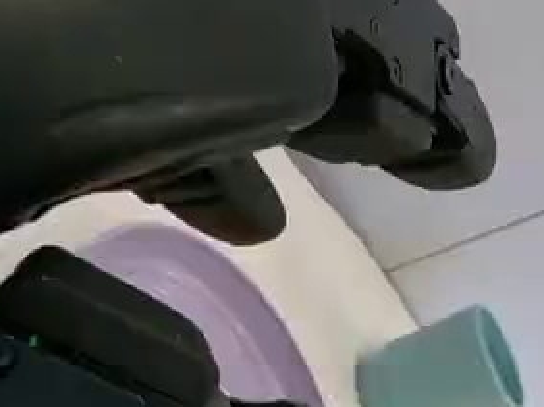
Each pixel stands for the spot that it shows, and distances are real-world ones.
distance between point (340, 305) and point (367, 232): 0.118 m.
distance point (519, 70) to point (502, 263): 0.179 m.
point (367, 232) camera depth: 0.674 m.
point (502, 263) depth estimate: 0.658 m.
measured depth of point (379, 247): 0.680 m.
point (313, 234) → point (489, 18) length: 0.202 m.
